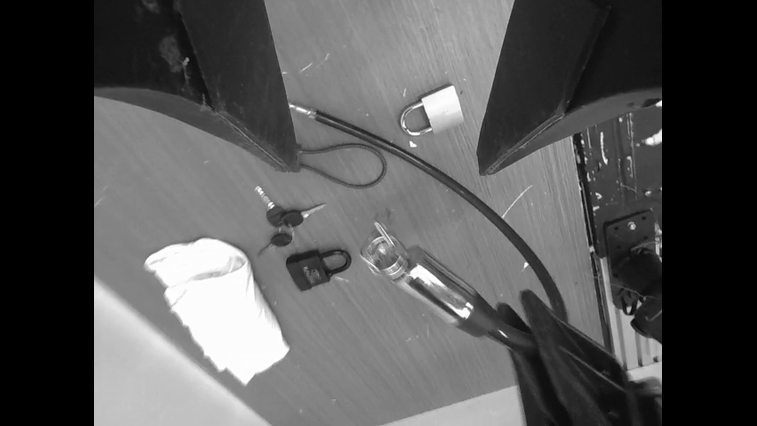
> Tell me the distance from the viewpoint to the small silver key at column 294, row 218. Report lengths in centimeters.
47.2
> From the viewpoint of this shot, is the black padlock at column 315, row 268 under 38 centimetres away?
No
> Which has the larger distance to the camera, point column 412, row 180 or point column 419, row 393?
point column 419, row 393
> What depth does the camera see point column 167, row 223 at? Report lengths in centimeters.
48.0
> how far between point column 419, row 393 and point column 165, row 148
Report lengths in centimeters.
64.2
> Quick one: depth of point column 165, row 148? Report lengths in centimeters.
42.5
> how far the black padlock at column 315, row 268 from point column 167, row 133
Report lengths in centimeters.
25.3
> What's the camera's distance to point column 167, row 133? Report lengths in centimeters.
41.5
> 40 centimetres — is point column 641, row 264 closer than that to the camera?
No
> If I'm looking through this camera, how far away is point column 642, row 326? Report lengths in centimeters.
47.3
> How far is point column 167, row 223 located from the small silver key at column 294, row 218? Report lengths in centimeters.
17.8
